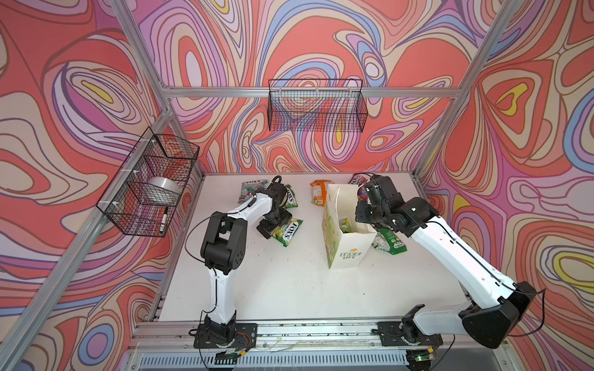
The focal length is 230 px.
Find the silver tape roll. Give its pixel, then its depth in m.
(161, 185), 0.754 m
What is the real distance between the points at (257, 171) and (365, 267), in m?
0.747
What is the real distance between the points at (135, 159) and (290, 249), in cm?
64.4
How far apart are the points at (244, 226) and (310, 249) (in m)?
0.459
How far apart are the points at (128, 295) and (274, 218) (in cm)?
53.6
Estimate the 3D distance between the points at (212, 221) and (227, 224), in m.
0.041
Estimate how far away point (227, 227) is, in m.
0.585
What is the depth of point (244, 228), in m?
0.554
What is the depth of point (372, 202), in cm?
58.7
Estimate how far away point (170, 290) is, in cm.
84.9
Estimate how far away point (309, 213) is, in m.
1.097
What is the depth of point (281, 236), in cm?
95.9
